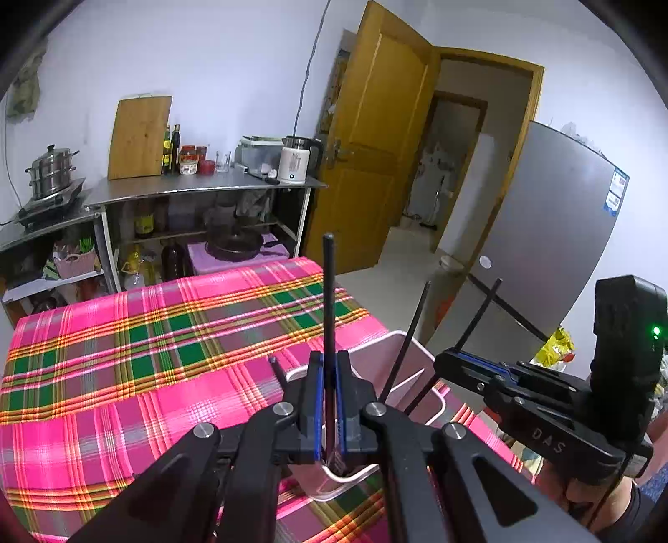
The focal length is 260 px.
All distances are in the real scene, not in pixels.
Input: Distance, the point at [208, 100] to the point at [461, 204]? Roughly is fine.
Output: ~267 cm
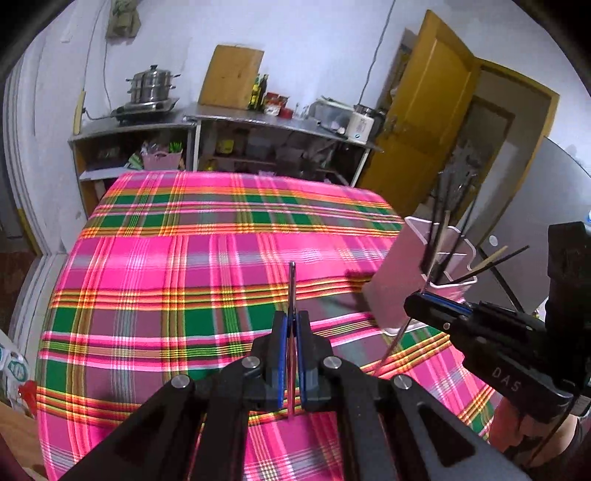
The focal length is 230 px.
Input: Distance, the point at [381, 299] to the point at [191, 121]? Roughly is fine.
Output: ~110 cm
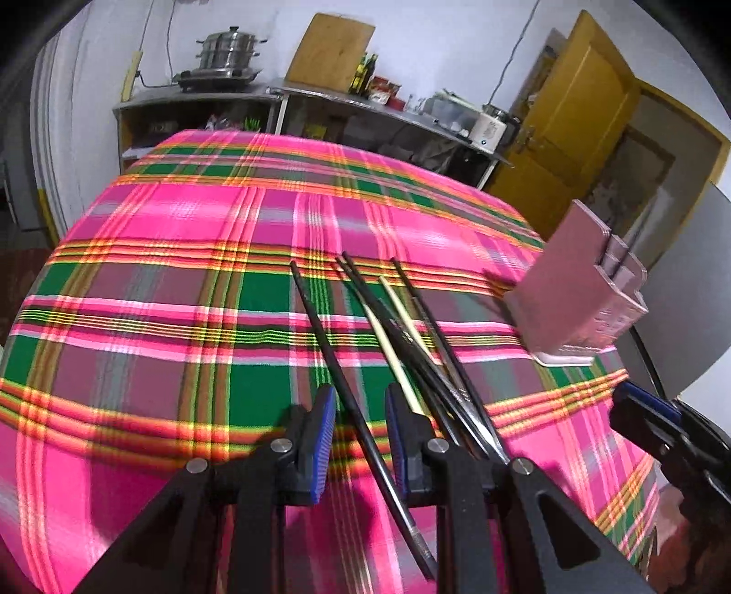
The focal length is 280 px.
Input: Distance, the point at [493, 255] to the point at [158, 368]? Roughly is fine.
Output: ~38 cm
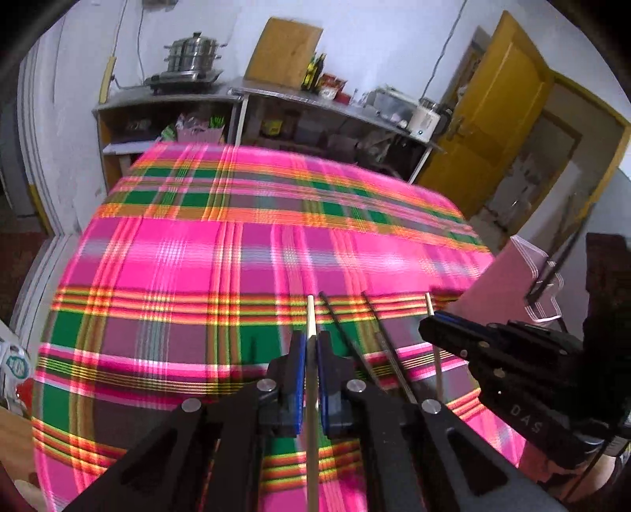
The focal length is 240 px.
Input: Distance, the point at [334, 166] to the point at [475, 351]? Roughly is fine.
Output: ~45 cm
